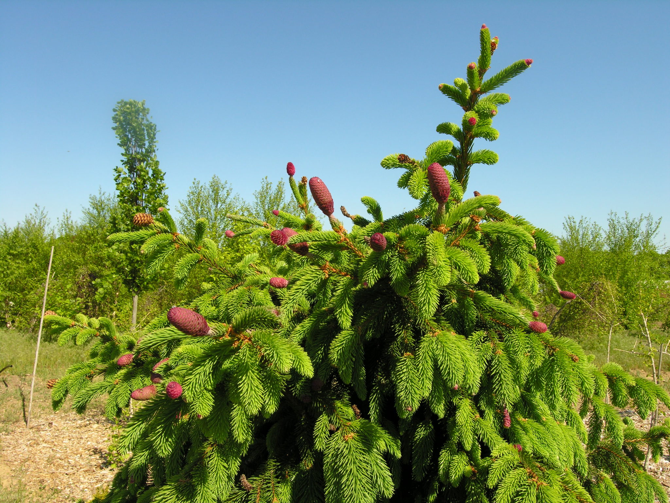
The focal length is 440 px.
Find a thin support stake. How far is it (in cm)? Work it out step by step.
Position in the image: (39, 340)
Opposite edges: (26, 427), (52, 246)
Span in the image = √((52 - 26)² + (427 - 246)²) = 183 px
Real span ≈ 185.0 cm
Depth = focal length · real span / span in the image = 440 · 185.0 / 183 = 444.8 cm
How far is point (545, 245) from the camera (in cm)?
156.3
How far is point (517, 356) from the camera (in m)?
1.500
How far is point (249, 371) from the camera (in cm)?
137.0
